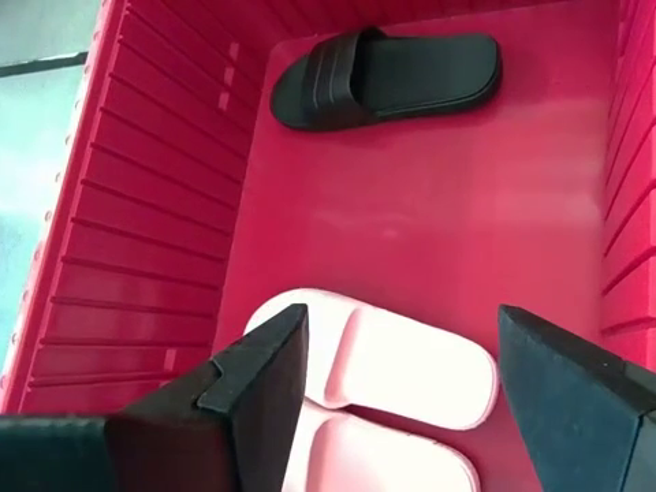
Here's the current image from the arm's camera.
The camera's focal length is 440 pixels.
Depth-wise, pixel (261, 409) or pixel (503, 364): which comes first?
pixel (261, 409)
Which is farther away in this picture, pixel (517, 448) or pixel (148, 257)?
pixel (148, 257)
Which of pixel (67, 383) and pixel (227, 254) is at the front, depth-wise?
pixel (67, 383)
